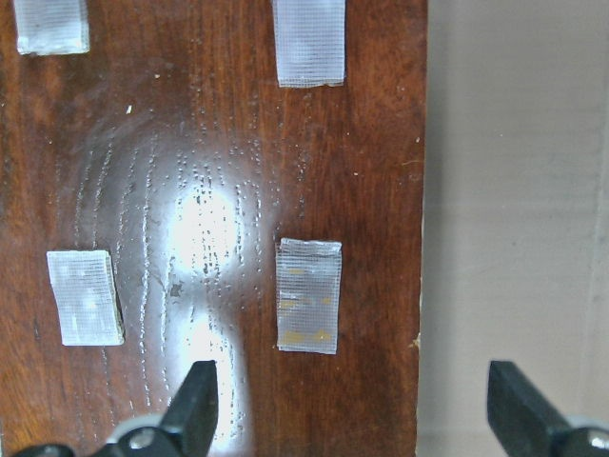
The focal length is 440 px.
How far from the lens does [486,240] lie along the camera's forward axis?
441 mm

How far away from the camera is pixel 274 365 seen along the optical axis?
0.24m

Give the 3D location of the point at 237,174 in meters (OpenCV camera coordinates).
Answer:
(-0.035, -0.028, 0.224)

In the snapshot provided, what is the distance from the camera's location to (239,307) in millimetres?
237

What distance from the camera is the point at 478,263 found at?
445 millimetres

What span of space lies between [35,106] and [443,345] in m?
0.41

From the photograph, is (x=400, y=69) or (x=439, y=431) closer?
(x=400, y=69)

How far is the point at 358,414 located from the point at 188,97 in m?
0.19

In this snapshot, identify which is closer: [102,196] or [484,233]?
[102,196]

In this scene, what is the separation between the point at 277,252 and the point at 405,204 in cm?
7.0

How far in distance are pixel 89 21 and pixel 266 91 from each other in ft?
0.30

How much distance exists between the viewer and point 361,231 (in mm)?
227

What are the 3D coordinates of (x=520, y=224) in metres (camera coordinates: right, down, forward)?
(0.211, -0.006, 0.437)

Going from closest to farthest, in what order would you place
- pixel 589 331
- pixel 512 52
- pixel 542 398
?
pixel 542 398 → pixel 512 52 → pixel 589 331

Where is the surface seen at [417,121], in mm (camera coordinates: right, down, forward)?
(54, -53, 217)

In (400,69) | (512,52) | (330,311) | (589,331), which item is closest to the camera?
(400,69)

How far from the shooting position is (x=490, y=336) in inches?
18.00

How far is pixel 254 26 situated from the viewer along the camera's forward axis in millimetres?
211

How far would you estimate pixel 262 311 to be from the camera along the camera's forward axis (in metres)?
0.24

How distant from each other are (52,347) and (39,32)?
164mm

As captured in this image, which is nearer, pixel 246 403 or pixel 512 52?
pixel 246 403

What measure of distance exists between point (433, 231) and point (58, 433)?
1.145 ft

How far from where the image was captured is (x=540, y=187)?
430mm
